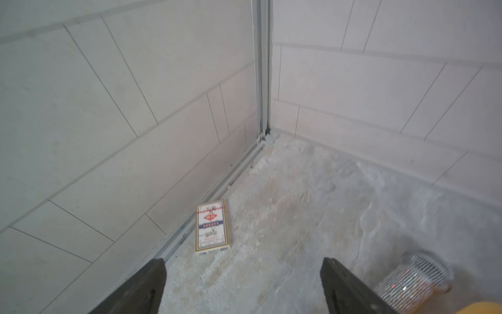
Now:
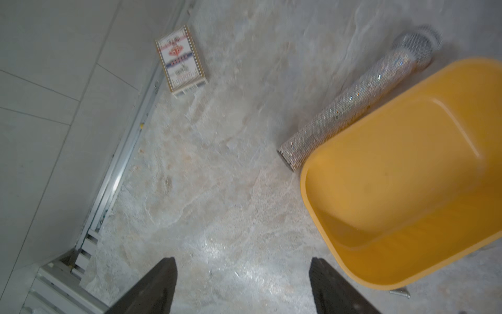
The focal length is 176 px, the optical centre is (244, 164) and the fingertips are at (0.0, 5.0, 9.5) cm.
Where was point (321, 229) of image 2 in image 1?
out of view
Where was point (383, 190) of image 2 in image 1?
out of view
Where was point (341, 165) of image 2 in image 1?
out of view
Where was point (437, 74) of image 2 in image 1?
[473, 309]
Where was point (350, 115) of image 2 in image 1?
out of view
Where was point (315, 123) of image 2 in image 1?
out of view
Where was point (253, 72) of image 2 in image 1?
[273, 248]
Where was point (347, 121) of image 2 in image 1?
out of view
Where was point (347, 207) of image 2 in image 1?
out of view
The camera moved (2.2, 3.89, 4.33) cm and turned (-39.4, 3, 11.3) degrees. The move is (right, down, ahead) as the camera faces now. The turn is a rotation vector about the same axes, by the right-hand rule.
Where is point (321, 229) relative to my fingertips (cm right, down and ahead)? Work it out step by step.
Match in image 1: out of view, so can't triangulate
Depth by eye ≈ 20.1 cm
Right of the camera ≈ 8.8 cm
Down from the camera ≈ 7.0 cm
Offset = (right, down, depth) - fingertips = (8.8, 7.0, 20.1) - (0.0, 5.0, 9.5) = (8.8, 2.0, 10.6) cm
Is that point where the fingertips would close? no
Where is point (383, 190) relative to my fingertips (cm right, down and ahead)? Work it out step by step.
Match in image 1: out of view, so can't triangulate
Depth by eye ≈ 24.5 cm
Right of the camera ≈ 19.5 cm
Down from the camera ≈ 3.4 cm
Offset = (right, down, depth) - fingertips = (19.5, 3.4, 24.5) - (0.0, 5.0, 9.5) = (19.5, -1.6, 15.0) cm
Is that point where the fingertips would close? no
